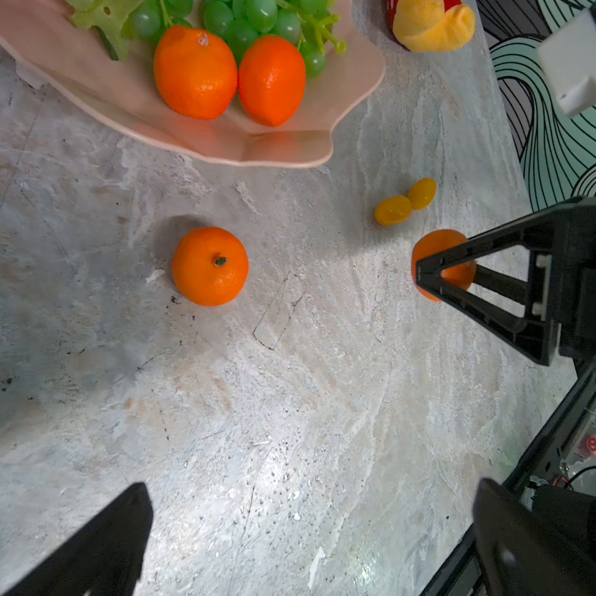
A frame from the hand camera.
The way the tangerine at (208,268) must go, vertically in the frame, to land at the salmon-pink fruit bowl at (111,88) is up.
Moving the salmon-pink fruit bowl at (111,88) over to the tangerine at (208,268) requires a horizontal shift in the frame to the right.
